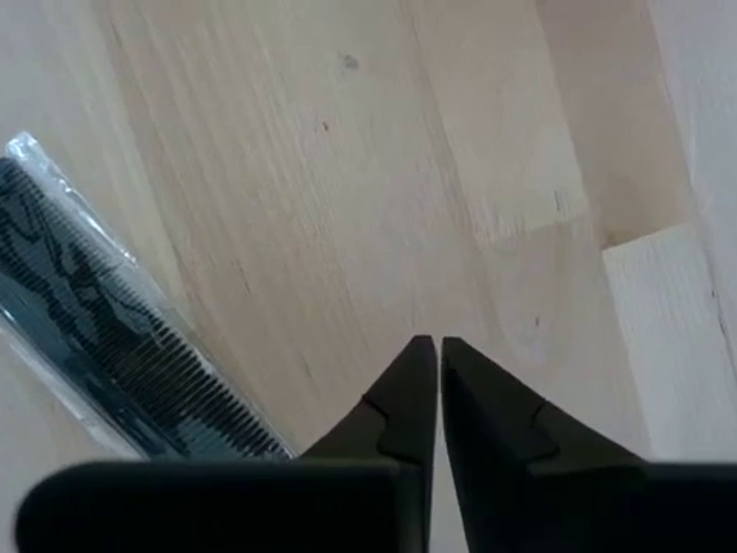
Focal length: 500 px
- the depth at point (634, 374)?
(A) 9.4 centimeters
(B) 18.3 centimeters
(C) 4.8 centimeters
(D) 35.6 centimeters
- (B) 18.3 centimeters
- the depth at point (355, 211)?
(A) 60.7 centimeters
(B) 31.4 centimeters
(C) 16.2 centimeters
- (C) 16.2 centimeters
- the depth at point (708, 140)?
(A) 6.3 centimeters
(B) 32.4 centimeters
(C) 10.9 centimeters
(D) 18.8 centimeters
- (D) 18.8 centimeters
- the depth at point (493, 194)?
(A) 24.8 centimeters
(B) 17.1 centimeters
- (B) 17.1 centimeters
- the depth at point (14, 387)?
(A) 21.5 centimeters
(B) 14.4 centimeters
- (B) 14.4 centimeters
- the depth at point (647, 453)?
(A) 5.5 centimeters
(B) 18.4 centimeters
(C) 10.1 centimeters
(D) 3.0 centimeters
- (B) 18.4 centimeters
